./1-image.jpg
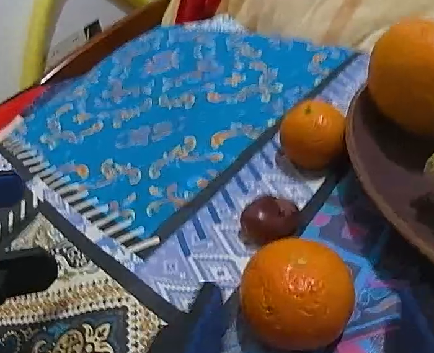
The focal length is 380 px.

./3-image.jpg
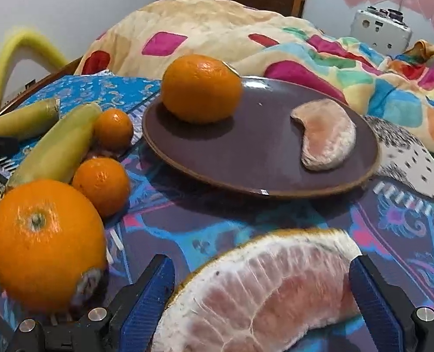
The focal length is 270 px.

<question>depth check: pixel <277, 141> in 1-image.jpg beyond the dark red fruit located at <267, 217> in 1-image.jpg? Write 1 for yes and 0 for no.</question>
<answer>1</answer>
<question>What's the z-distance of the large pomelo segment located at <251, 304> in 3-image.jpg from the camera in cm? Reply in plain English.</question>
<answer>Its depth is about 9.4 cm.</answer>
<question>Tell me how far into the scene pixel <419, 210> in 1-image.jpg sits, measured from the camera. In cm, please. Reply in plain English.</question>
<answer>Roughly 13.2 cm from the viewpoint.</answer>
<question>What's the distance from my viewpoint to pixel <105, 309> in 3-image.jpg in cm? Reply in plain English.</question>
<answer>Pixel <105, 309> in 3-image.jpg sits about 7.3 cm away.</answer>
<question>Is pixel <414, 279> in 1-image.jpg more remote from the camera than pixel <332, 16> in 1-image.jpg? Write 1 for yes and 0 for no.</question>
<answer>0</answer>
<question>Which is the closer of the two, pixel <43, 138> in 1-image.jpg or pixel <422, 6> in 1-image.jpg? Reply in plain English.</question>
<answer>The nearer one is pixel <43, 138> in 1-image.jpg.</answer>
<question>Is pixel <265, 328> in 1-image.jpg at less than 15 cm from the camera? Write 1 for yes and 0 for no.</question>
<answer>1</answer>
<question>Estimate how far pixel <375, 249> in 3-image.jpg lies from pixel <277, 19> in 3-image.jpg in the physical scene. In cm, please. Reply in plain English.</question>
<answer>Approximately 88.6 cm.</answer>
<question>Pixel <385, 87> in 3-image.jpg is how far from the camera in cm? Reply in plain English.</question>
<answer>44.2 cm, roughly.</answer>
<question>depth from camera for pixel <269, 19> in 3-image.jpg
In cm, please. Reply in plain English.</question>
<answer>Roughly 80.5 cm from the viewpoint.</answer>
